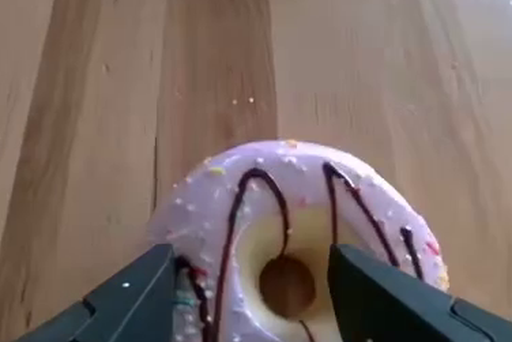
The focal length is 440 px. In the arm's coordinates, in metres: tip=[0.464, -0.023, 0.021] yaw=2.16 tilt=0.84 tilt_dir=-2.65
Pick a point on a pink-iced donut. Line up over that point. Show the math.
Pink-iced donut: pixel (292, 280)
Spot straight below the gripper: (262, 260)
Offset right in the picture: about 0.009 m
Offset up in the picture: about -0.003 m
Picture right, in the arm's axes = (cos(yaw), sin(yaw)) = (cos(2.16), sin(2.16)) = (-0.556, 0.831)
Picture up, in the arm's axes = (-sin(yaw), cos(yaw)) = (-0.831, -0.556)
Move = offset right * picture right + offset up * picture up = 0.009 * (-0.556, 0.831) + (-0.003) * (-0.831, -0.556) = (-0.003, 0.009) m
Goal = tip + move = (0.464, -0.023) + (-0.003, 0.009) = (0.461, -0.014) m
Distance to move = sqrt((-0.003)^2 + 0.009^2) = 0.009 m
Lined up before the move (within 0.02 m)? 0.009 < 0.02, so yes
